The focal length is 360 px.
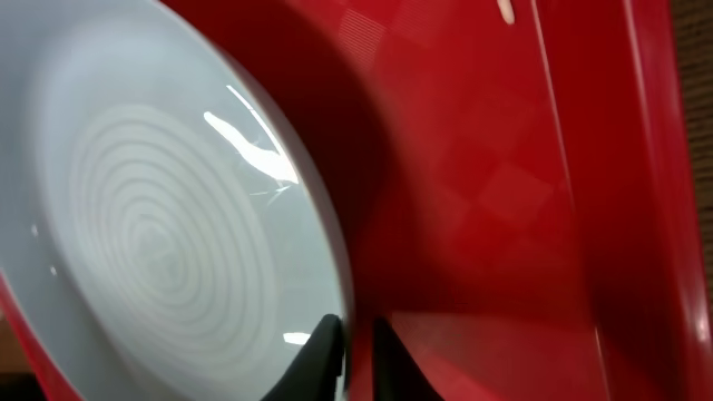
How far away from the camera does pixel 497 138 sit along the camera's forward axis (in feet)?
0.261

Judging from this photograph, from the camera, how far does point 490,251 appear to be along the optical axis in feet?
0.287

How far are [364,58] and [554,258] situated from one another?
2.54 inches

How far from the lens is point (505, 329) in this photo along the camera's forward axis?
0.299 feet

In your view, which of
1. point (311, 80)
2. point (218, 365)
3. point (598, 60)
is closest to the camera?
point (598, 60)

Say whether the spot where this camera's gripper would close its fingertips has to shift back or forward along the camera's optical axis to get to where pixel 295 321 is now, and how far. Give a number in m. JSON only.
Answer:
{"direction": "forward", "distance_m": 0.022}

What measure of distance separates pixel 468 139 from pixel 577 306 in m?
0.046

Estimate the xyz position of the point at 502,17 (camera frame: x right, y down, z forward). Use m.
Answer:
(0.031, -0.037, 0.073)

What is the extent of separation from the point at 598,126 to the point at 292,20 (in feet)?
0.245

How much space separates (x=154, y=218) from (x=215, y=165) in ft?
0.138

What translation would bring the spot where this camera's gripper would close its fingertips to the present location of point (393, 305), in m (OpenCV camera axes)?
(0.012, -0.004, 0.009)

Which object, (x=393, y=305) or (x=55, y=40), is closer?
(x=393, y=305)

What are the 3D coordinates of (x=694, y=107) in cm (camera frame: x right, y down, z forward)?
(6.3, -1.7, 6.6)

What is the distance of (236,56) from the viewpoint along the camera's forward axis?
10.4 centimetres

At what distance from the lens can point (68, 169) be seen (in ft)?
0.492

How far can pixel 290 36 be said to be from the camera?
95 mm

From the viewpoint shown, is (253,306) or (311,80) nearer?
(311,80)

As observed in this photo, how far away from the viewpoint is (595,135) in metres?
0.067

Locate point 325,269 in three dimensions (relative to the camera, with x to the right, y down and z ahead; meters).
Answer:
(-0.008, 0.020, 0.105)

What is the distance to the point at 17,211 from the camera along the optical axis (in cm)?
16.0

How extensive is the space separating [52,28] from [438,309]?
0.521ft

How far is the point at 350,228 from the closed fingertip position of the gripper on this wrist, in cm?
2.8

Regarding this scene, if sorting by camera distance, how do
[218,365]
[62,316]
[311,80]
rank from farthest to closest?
[62,316], [218,365], [311,80]

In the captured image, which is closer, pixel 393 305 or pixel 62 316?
pixel 393 305

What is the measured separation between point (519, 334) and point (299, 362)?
0.057 meters

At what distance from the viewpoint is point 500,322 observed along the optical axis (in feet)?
0.299

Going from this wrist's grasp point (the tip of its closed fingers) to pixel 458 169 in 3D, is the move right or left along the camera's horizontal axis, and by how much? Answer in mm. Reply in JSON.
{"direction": "right", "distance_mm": 25}
